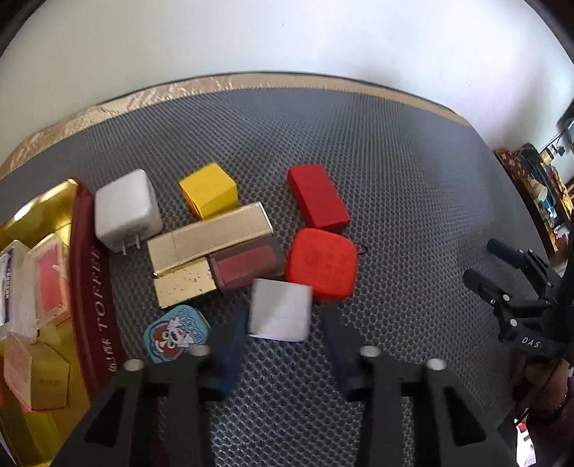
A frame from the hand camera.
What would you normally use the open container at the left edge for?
Storing small items
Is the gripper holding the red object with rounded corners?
No
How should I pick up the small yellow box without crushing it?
Grip its sides gently
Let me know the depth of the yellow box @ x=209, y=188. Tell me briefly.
Approximately 14.2 cm.
